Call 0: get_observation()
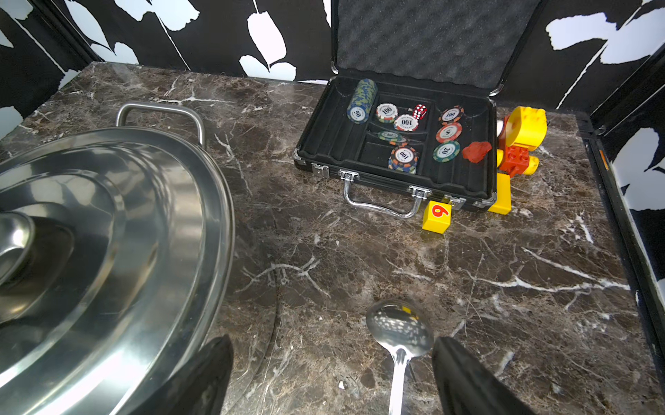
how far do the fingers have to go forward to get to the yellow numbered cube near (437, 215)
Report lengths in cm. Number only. 20.4
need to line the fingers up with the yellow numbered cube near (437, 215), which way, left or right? right
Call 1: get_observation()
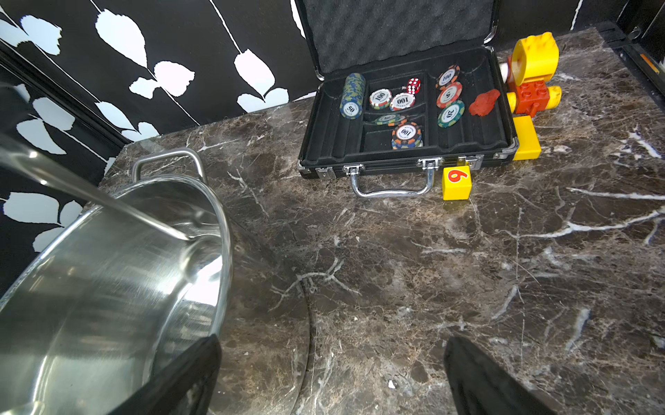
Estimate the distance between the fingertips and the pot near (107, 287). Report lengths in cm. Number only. 30.8
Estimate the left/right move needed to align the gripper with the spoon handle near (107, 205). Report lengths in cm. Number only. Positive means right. -21.6
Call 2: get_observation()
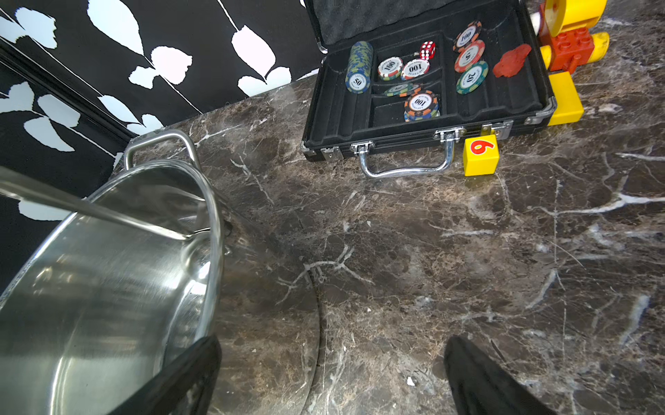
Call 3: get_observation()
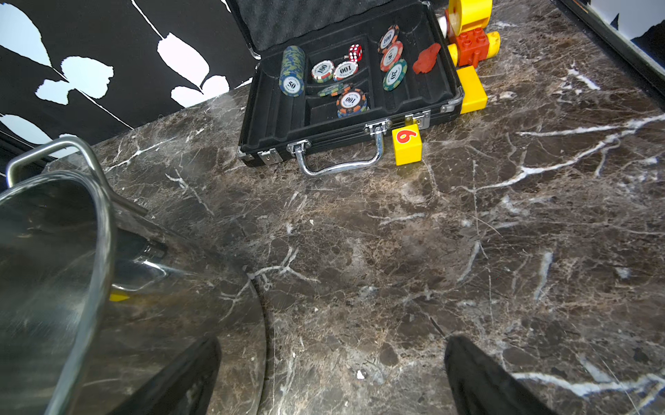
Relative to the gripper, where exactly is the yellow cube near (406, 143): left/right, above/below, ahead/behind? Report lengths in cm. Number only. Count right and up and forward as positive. 7.9, 3.9, 18.8
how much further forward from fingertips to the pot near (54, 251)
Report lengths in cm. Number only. 11.5
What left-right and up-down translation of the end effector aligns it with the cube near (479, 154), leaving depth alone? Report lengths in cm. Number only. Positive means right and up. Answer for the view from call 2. 14.9, 3.3
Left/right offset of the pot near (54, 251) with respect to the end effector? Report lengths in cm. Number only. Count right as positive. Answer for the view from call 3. -25.9
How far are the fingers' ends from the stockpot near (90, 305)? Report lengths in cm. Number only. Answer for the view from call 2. 29.9
